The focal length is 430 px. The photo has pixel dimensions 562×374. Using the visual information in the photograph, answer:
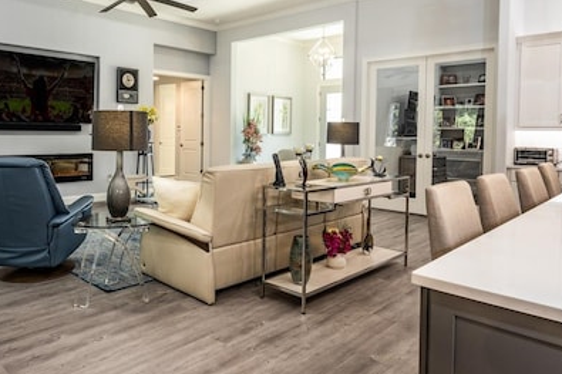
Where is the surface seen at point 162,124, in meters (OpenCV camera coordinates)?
(-2.70, -1.42, 9.34)

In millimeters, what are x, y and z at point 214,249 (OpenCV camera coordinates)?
(-464, 416, 2913)

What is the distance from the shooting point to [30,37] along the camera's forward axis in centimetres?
543

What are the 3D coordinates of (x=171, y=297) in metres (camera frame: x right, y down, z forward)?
(-0.78, 0.77, 3.03)

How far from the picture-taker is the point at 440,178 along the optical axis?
20.1 ft

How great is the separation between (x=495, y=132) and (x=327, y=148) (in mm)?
4418

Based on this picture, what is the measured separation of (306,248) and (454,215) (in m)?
1.34

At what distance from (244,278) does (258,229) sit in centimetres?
36

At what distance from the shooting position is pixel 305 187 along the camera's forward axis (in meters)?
2.92

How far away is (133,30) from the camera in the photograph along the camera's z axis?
6695 millimetres

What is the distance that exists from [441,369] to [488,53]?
5306 millimetres

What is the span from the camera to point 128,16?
21.6 ft

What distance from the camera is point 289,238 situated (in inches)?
138

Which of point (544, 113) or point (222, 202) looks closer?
point (222, 202)

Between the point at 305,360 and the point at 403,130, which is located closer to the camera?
the point at 305,360

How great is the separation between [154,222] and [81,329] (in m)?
0.90

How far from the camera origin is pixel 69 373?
206 centimetres

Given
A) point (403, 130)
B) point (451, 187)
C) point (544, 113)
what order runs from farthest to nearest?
point (403, 130), point (544, 113), point (451, 187)

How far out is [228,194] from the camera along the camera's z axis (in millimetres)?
2912

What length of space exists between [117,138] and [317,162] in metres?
1.65

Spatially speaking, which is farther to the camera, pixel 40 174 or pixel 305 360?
pixel 40 174

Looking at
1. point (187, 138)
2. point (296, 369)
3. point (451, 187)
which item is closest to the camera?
point (451, 187)

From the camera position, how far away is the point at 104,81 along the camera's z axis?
6399 millimetres
